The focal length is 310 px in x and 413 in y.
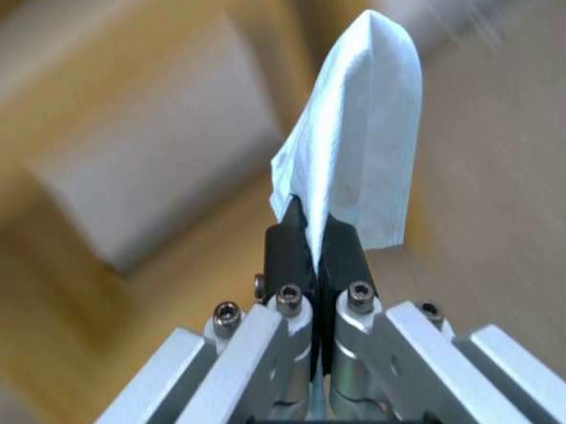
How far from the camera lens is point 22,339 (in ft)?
1.720

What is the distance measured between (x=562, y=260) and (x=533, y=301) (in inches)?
2.89

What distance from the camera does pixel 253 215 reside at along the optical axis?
773 mm

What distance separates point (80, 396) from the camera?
1.923ft

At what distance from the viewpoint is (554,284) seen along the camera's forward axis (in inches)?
18.09

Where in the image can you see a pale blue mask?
[359, 154]

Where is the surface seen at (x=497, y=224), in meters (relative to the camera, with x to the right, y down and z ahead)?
(0.386, 0.017, 0.564)

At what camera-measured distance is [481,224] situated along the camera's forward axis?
0.580 metres

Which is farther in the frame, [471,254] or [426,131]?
[426,131]

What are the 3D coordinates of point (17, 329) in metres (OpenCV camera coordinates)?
(-0.457, 0.152, 0.521)

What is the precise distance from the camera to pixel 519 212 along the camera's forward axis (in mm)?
559

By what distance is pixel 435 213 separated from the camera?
2.129 ft

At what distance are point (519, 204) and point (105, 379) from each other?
843 millimetres

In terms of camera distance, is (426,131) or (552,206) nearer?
(552,206)

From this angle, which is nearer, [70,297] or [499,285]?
[499,285]

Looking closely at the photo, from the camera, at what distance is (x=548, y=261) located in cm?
48.4

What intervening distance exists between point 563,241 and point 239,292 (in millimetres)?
546

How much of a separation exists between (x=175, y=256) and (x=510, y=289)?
718mm
